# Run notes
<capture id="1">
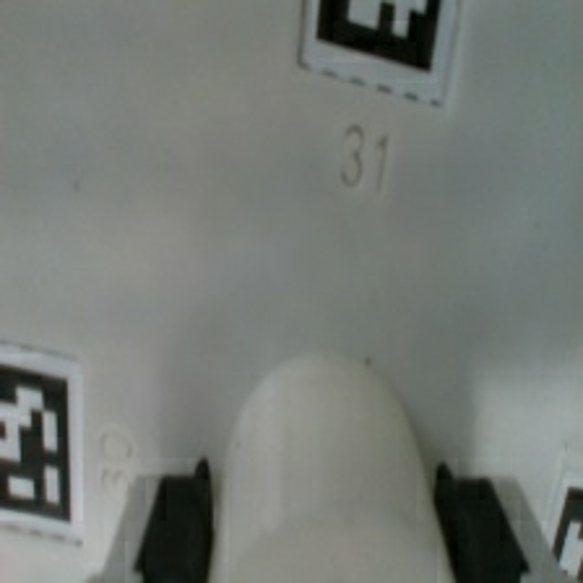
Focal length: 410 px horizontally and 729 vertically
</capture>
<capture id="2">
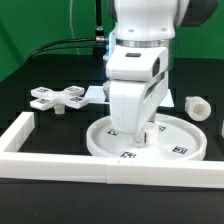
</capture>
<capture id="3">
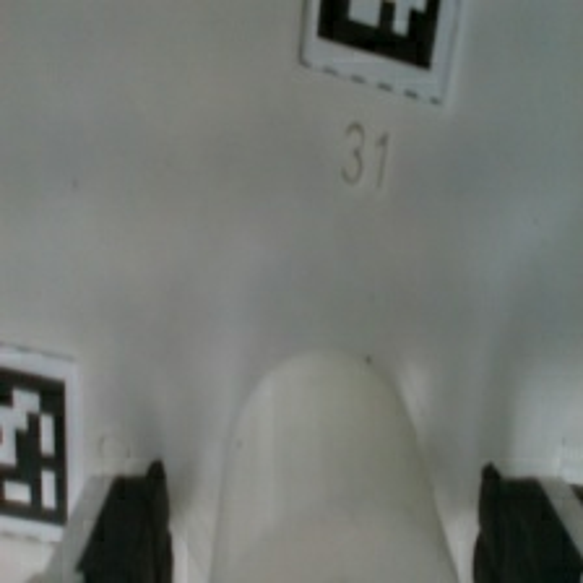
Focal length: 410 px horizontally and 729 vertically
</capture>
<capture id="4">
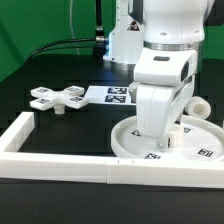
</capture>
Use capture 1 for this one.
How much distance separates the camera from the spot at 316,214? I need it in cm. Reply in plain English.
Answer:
Estimated at 7.6 centimetres.
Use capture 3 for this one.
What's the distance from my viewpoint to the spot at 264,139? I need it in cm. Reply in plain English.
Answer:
It's 7.7 centimetres away.
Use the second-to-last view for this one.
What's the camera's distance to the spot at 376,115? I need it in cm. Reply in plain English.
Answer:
7.7 centimetres from the camera.
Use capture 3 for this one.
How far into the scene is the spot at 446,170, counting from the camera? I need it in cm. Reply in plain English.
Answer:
Estimated at 8.0 centimetres.
